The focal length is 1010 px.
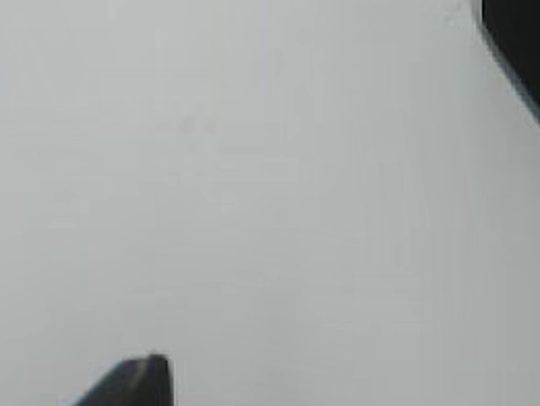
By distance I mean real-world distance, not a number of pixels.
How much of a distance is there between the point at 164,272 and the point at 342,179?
8.9 centimetres

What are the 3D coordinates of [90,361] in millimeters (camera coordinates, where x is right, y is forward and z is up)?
(-65, 384, -58)

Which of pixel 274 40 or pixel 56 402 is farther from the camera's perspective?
pixel 274 40

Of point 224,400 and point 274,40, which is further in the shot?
point 274,40

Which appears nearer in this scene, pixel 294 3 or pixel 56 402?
pixel 56 402

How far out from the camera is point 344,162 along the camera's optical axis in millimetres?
451

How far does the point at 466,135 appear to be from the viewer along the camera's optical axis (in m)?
0.46

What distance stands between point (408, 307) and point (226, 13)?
0.642ft

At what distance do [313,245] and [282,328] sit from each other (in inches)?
1.66

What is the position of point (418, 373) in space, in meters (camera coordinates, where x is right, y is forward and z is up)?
(0.056, 0.382, -0.064)

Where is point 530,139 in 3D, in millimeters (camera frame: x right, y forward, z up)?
(120, 461, 29)

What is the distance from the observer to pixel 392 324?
39.6 cm

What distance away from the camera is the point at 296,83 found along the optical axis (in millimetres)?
484

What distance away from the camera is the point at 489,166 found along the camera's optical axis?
45.0cm

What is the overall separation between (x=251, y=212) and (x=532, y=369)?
13.2cm

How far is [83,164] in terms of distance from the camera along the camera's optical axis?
1.466ft

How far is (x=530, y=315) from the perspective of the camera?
0.40 meters

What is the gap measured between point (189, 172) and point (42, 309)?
0.09m

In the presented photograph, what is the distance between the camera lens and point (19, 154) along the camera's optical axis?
1.473 ft

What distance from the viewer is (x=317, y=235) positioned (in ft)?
1.39

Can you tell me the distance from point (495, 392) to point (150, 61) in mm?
229
